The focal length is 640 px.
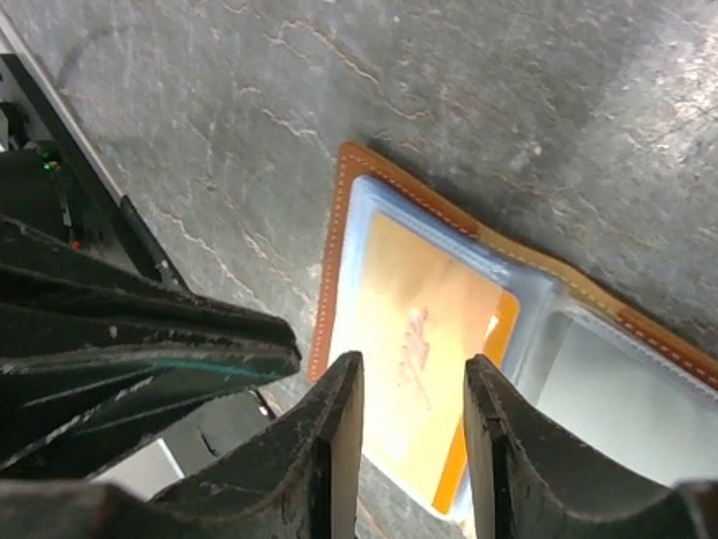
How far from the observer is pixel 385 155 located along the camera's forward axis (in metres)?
0.198

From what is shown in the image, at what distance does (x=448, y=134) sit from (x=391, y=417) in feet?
0.306

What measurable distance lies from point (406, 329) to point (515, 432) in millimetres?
101

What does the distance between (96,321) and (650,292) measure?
0.430 feet

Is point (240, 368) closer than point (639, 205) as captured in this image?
No

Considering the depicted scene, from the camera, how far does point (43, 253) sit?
161 millimetres

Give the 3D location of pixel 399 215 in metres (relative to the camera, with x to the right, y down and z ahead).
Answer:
(0.012, -0.015, 0.185)

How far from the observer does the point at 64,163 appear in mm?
372

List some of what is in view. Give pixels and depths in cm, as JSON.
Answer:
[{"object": "grey-white card", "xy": [635, 396], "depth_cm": 14.5}]

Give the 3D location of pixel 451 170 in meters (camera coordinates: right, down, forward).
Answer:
(0.026, -0.028, 0.179)

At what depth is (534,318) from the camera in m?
0.157

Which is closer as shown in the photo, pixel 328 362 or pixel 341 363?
pixel 341 363

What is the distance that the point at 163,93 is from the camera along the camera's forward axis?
292 millimetres

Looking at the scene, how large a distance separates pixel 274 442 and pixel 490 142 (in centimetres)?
10.5

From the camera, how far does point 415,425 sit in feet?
0.657

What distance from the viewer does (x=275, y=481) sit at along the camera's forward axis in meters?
0.078

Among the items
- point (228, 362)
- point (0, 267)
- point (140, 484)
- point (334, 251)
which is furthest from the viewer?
point (140, 484)

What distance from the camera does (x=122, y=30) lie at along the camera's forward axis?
30.7 cm
